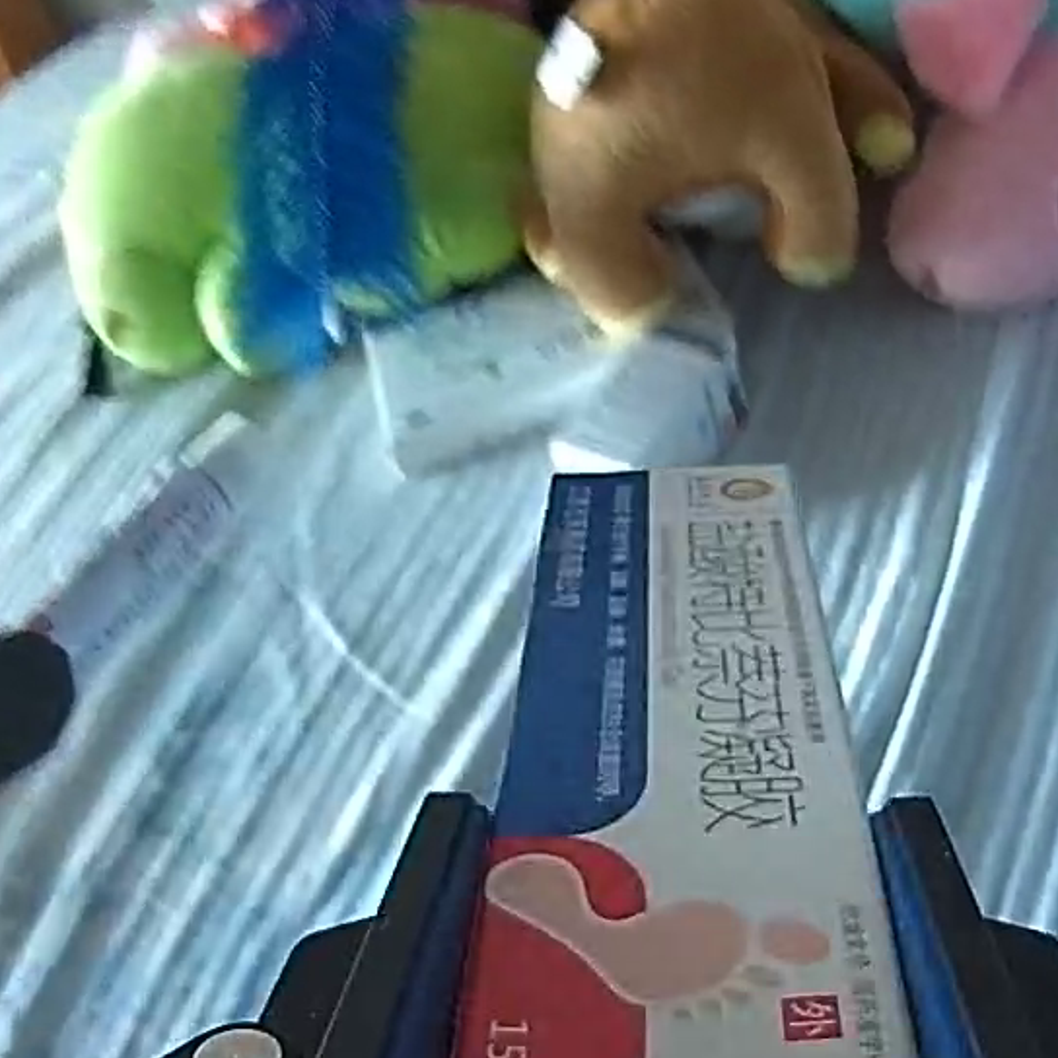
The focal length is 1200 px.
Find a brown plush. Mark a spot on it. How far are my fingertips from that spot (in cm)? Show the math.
Where the fingertips would meet: pixel (692, 847), depth ≈ 12.9 cm
Brown plush: pixel (730, 78), depth ≈ 32.8 cm
Forward = object depth - fingertip depth = 32.8 - 12.9 = 19.9 cm
Right of the fingertips ≈ 1.3 cm
Down from the fingertips ≈ -16.2 cm
Total distance = sqrt(forward^2 + right^2 + down^2) = sqrt(19.9^2 + 1.3^2 + (-16.2)^2) = 25.7 cm
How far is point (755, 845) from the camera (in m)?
0.11
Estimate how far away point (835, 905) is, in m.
0.10
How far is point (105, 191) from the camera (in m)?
0.41
